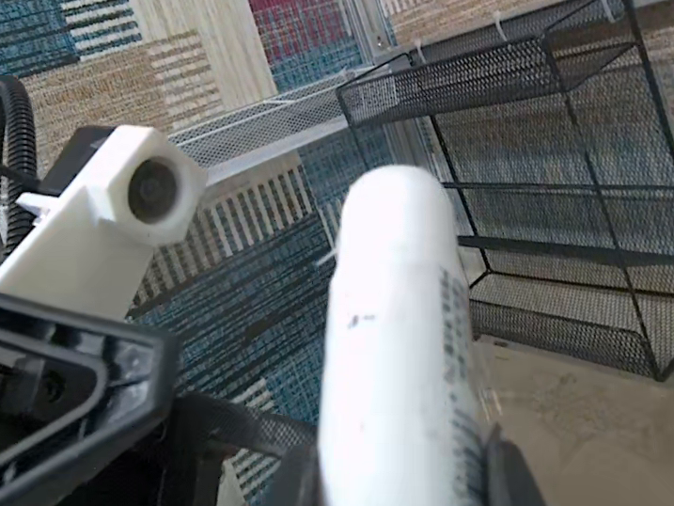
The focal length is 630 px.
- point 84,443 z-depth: 0.126m
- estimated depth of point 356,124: 0.746m
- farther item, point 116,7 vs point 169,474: Point 116,7
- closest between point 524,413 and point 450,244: Point 450,244
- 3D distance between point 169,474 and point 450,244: 0.142m
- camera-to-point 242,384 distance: 0.805m
